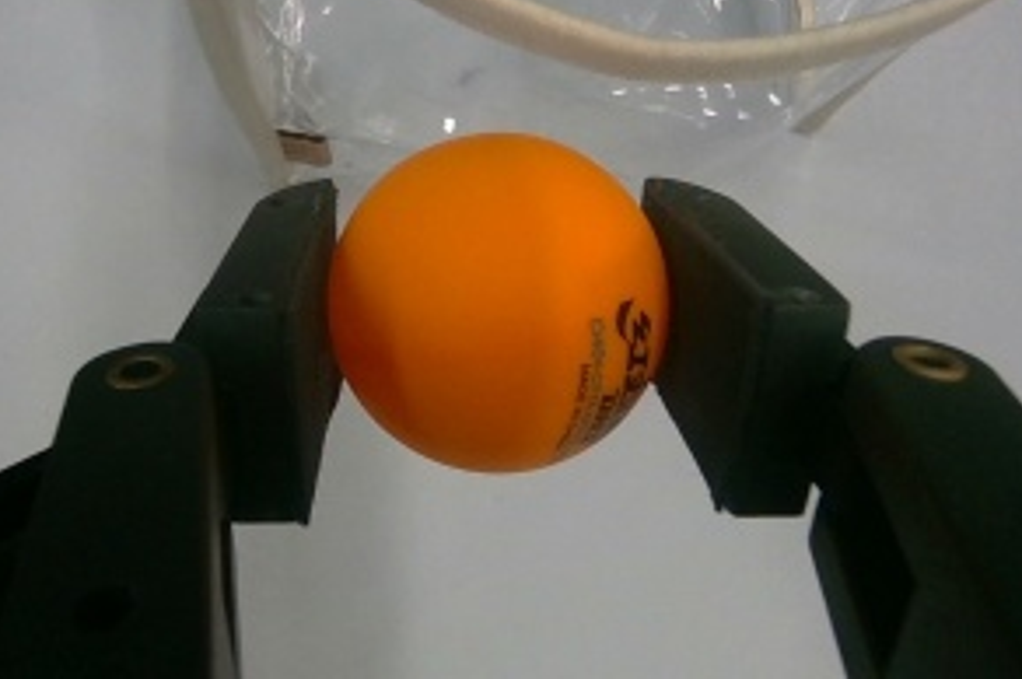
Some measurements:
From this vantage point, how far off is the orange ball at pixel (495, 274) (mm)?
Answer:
Looking through the camera, the orange ball at pixel (495, 274) is about 85 mm away.
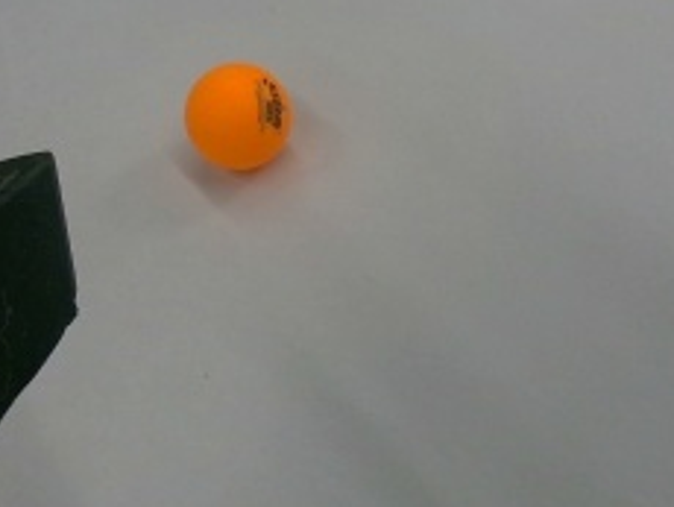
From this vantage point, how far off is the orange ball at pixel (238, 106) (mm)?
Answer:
Looking through the camera, the orange ball at pixel (238, 106) is about 225 mm away.
